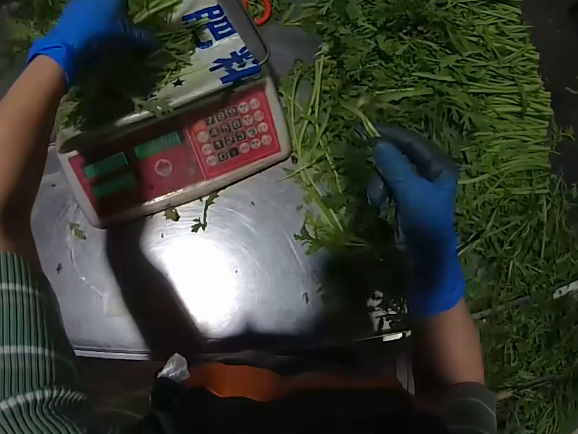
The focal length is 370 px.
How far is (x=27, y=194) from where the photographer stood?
23.8 centimetres

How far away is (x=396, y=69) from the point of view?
43.9 centimetres

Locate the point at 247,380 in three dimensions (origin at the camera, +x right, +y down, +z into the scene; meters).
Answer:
(-0.026, 0.126, 0.264)

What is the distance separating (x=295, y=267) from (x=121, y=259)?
0.256m

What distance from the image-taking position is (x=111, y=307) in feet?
1.567

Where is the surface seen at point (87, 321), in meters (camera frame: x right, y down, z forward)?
(-0.286, 0.165, 0.473)

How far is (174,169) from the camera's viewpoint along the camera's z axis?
1.606ft

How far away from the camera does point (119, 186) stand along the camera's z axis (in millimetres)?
481

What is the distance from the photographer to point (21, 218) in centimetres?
23.0

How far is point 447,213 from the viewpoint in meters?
0.271

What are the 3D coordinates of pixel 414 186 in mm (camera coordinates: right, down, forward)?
(94, -20, 262)

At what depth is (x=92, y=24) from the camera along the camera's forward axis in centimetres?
27.4

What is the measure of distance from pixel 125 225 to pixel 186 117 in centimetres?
18.5

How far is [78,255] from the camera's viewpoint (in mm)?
485
